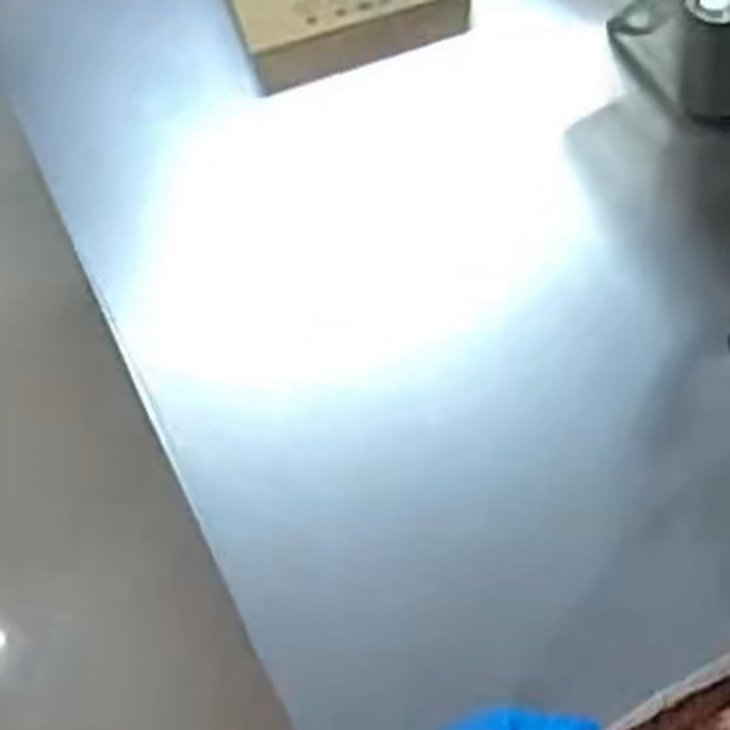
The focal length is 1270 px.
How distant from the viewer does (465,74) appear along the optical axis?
839mm

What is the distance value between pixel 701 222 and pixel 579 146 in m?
0.10

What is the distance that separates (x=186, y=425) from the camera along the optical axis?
0.72 m

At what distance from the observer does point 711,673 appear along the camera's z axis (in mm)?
597

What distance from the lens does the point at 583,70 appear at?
32.59 inches

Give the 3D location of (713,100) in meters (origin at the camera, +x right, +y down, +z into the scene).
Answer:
(0.213, -0.162, 0.750)

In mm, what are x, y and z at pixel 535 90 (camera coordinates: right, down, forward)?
(114, -184, 833)

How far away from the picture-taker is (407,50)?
84.6 cm

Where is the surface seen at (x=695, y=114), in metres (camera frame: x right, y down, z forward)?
(0.205, -0.156, 0.764)

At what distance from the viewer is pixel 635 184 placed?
0.80 m

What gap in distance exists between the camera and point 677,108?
76.9 cm

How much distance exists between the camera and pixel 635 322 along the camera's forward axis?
0.77 m

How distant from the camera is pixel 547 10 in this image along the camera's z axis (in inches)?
33.13
